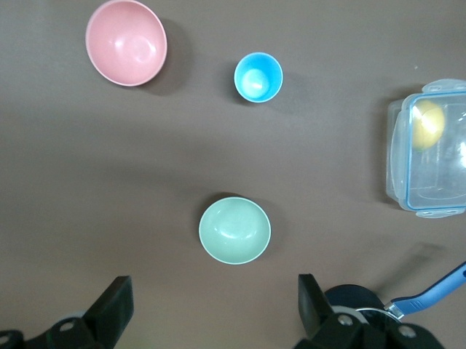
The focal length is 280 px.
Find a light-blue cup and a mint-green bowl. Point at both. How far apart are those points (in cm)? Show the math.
Light-blue cup: pixel (258, 72), depth ≈ 50.8 cm
Mint-green bowl: pixel (235, 229), depth ≈ 57.7 cm
Offset across the image ≈ 30.0 cm
Depth offset = 57.7 - 50.8 = 6.9 cm
Total distance = sqrt(offset across the image^2 + depth offset^2) = sqrt(30.0^2 + 6.9^2) = 30.8 cm
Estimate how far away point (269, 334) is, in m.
0.633
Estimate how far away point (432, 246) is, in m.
0.579
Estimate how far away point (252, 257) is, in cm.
54.7
